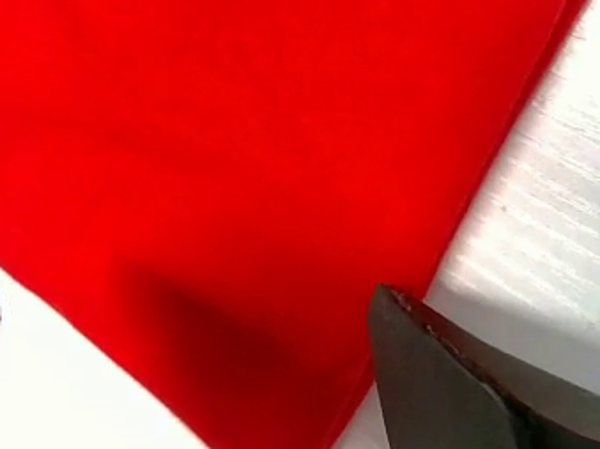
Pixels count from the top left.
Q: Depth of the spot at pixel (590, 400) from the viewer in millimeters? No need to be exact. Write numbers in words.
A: ninety-one millimetres
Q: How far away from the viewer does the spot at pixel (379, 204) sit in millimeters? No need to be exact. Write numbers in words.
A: one hundred sixty-nine millimetres
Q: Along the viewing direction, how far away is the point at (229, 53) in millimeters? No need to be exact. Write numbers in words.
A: one hundred eighty-three millimetres
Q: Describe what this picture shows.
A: A close-up of a piece of bright red fabric lying on a white surface, with a dark gripper finger at the bottom right.
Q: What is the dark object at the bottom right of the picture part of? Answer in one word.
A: Gripper
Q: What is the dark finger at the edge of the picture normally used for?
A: Gripping and holding things
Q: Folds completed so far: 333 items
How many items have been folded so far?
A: So far, 333 items have been folded.
